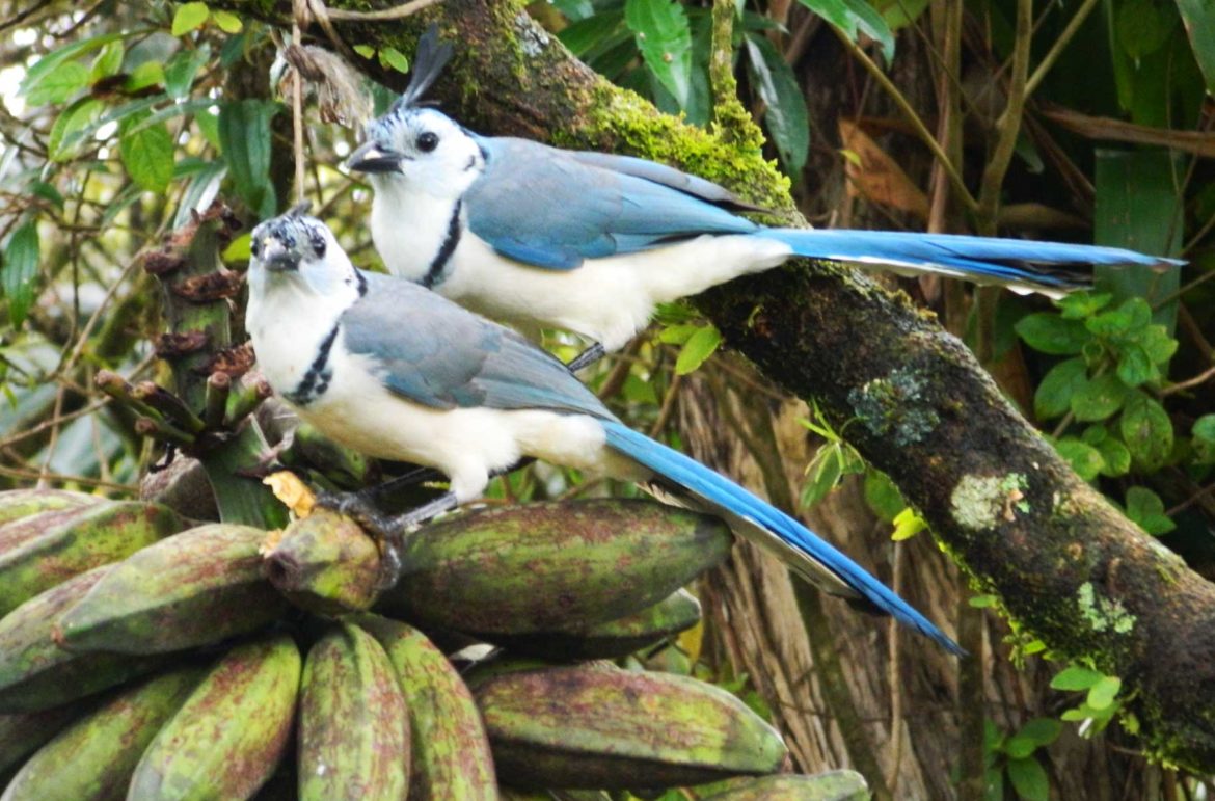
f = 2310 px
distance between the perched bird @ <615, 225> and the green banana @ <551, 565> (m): 0.36
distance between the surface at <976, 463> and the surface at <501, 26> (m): 0.37
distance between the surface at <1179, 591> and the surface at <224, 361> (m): 0.52
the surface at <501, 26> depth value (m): 1.34
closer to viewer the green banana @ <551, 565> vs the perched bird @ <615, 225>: green banana
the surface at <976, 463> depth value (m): 1.27
